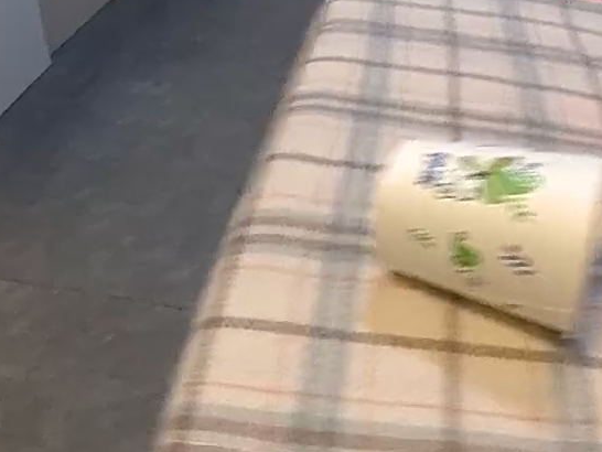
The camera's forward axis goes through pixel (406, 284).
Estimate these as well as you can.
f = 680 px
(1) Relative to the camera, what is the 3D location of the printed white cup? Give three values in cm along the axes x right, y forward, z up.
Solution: [3.5, 23.4, 2.2]
